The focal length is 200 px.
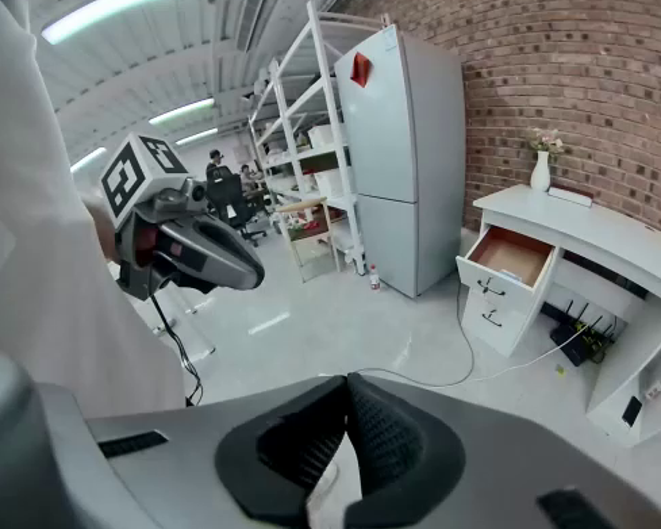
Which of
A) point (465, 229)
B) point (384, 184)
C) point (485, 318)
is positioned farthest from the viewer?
point (465, 229)

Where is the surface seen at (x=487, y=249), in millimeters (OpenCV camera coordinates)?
(816, -83, 902)

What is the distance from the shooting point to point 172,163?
18.4cm

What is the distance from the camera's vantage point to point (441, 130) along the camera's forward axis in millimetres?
1061

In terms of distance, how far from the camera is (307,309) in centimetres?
179.7

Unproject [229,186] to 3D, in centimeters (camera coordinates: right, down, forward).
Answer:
(-161.7, -125.1, 298.3)

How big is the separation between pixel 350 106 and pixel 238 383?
6.884 ft

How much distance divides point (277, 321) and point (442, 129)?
192.3 centimetres

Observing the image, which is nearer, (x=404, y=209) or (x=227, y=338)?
(x=404, y=209)

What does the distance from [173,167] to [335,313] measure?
1.587 m

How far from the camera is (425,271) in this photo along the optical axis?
149.3 cm

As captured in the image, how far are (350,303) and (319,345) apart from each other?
1.555ft

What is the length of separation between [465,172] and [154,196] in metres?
1.887

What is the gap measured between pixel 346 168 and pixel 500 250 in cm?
125.6

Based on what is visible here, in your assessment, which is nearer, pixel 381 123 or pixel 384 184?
pixel 381 123

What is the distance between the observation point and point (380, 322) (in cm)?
147.1

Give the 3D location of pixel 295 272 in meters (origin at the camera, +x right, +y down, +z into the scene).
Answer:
(-0.418, 0.095, 2.406)

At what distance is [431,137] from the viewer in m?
1.047

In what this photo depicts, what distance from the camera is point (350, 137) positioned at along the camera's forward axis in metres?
1.385

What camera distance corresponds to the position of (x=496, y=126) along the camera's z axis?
1.013 metres

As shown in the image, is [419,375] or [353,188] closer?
[419,375]

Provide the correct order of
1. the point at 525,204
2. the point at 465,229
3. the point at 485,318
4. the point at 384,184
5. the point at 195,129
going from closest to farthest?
the point at 525,204 < the point at 485,318 < the point at 384,184 < the point at 465,229 < the point at 195,129

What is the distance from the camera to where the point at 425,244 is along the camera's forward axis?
1.369 metres
